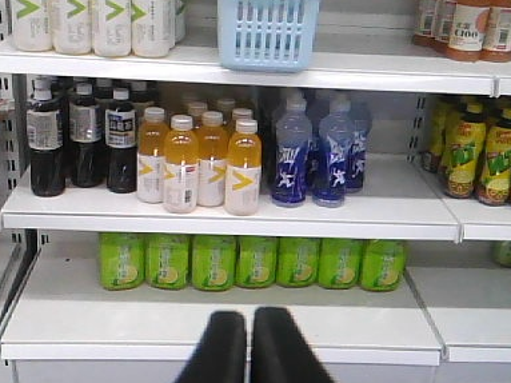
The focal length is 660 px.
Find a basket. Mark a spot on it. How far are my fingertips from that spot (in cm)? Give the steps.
Where the fingertips would meet: at (250, 356), depth: about 12.0 cm
Basket: at (268, 0), depth: about 105.8 cm
Ahead = object depth - fingertip depth = 105.8 - 12.0 = 93.8 cm
Right of the fingertips: about 3.2 cm
Down from the fingertips: about -33.7 cm
Straight-line distance = sqrt(ahead^2 + right^2 + down^2) = sqrt(93.8^2 + 3.2^2 + (-33.7)^2) = 99.7 cm
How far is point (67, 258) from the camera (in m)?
1.564
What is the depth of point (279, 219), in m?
1.286
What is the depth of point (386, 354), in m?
1.351
